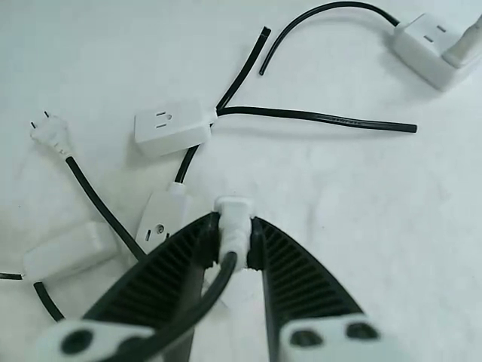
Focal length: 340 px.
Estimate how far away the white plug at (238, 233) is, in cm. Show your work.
Real span ≈ 1.1 cm
Edge pixels: (220, 233), (250, 233)
Span in pixels = 250 − 220 = 30 px
Distance = focal length × real span / span in pixels = 340 × 1.1 / 30 = 12.5 cm
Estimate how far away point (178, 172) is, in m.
0.233
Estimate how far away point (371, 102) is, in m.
0.233
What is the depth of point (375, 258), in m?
0.200
